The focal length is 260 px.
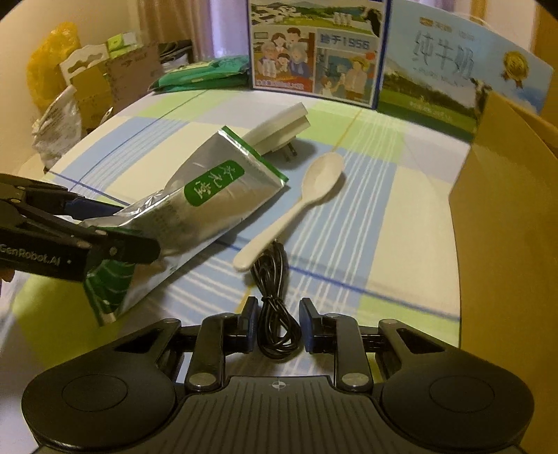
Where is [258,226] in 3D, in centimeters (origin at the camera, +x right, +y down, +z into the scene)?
(-1.5, -1.2, 21.4)

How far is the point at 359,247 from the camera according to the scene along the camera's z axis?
0.650ft

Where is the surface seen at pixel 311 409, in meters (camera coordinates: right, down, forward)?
(0.007, 0.036, 0.047)

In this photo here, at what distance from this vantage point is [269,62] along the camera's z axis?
14.50 inches

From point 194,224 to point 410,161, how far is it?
0.252 meters

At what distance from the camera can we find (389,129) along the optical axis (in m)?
0.327

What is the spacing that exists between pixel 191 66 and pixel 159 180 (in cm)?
32.3

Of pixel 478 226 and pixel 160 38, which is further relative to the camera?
pixel 160 38

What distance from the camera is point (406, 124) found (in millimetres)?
342

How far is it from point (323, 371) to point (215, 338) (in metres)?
0.091

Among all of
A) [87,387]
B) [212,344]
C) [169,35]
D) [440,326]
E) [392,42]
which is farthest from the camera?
[169,35]

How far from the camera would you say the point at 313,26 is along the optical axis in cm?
29.4

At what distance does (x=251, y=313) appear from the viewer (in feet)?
0.367

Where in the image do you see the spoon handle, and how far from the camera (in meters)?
(265, 241), 0.187 meters

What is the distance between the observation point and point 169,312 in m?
0.167

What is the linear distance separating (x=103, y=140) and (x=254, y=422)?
18.02 inches

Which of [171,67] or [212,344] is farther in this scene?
[171,67]

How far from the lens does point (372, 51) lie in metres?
0.292
